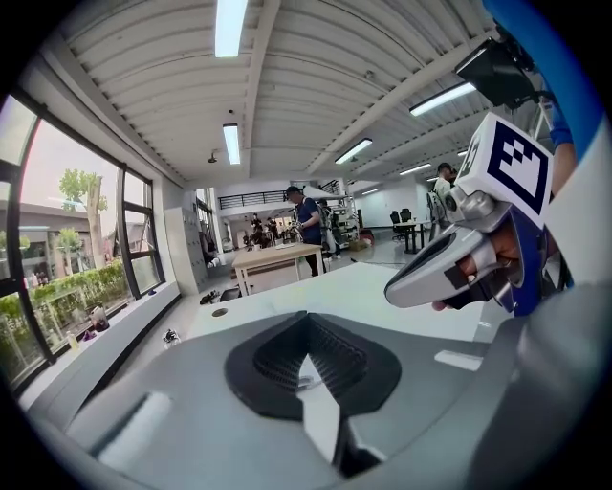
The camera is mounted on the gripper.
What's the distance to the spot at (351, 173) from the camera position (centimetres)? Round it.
504 centimetres or so.

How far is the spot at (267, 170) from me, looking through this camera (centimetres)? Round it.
The spot at (267, 170) sits about 419 centimetres away.

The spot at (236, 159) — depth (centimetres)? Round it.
Around 246 centimetres.

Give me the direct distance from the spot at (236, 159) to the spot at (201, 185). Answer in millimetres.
approx 2047 millimetres

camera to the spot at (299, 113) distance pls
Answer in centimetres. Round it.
The camera is 193 centimetres from the spot at (299, 113).

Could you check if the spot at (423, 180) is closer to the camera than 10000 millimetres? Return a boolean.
True

